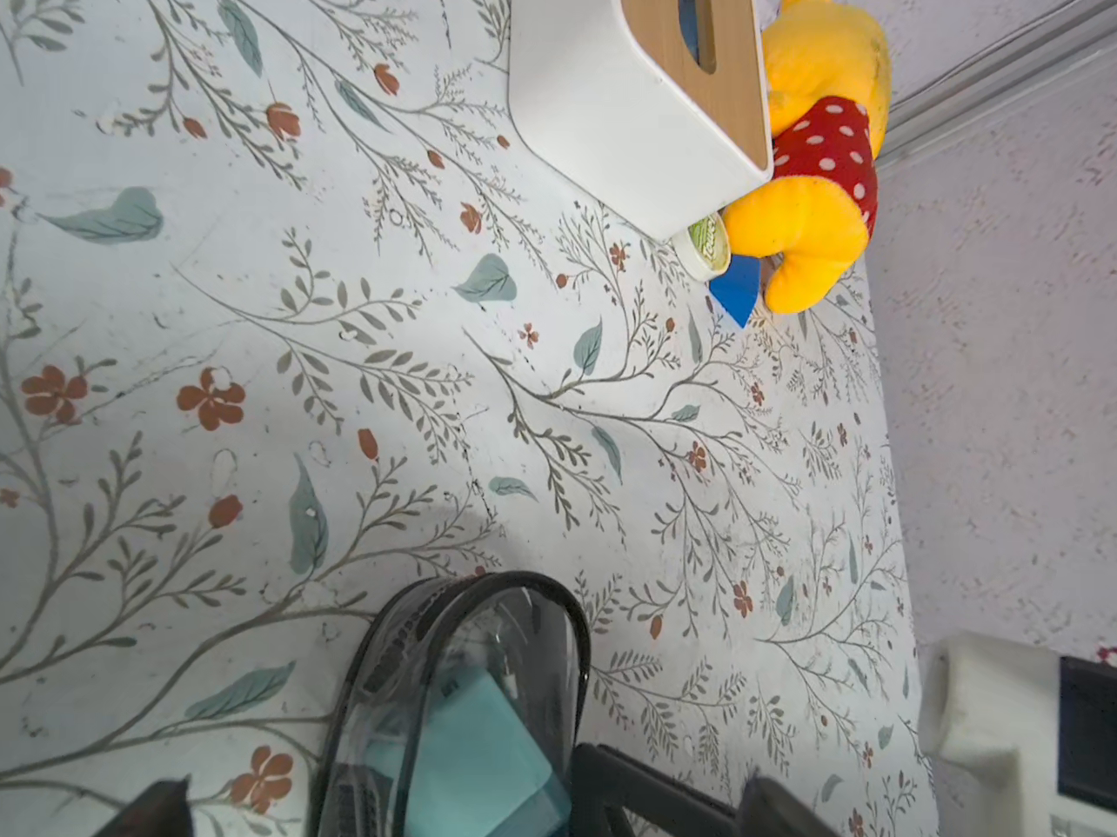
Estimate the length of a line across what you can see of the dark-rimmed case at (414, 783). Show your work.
Real size ≈ 6.7 cm
Opposite edges: (317, 779), (569, 790)
Size in pixels = √((569 - 317)² + (790 - 779)²) = 252 px
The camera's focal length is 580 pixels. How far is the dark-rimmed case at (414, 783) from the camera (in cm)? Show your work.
Depth = focal length · real size / size in pixels = 580 · 6.7 / 252 = 15.4 cm
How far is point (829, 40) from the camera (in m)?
0.372
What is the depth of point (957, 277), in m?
0.549
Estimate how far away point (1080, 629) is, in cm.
44.9
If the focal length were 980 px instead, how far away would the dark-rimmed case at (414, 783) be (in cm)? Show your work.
Depth = focal length · real size / size in pixels = 980 · 6.7 / 252 = 26.1 cm
